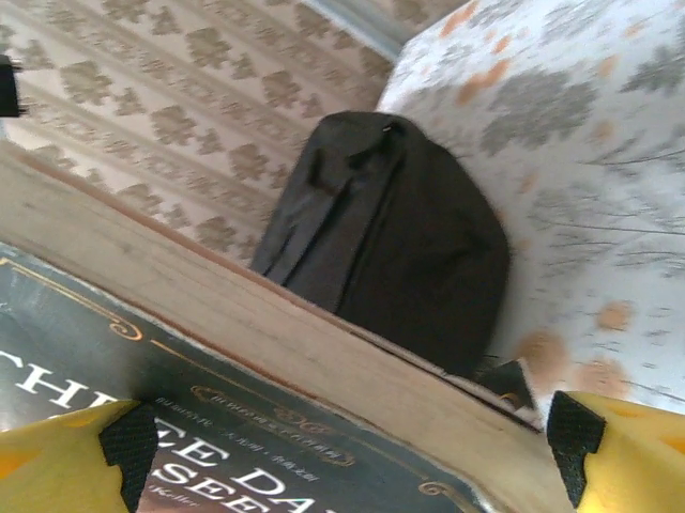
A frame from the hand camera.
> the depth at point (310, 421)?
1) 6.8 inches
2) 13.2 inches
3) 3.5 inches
3) 3.5 inches
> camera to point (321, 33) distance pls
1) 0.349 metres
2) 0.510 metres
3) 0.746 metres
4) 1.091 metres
3) 0.746 metres
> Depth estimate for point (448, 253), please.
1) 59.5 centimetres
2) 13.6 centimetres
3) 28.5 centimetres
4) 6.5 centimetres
3) 28.5 centimetres
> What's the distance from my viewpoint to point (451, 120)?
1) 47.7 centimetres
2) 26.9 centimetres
1) 47.7 centimetres
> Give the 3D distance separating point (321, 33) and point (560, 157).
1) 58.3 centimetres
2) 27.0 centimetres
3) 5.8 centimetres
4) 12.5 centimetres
1) 58.3 centimetres
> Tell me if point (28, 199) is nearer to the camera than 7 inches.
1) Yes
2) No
1) Yes
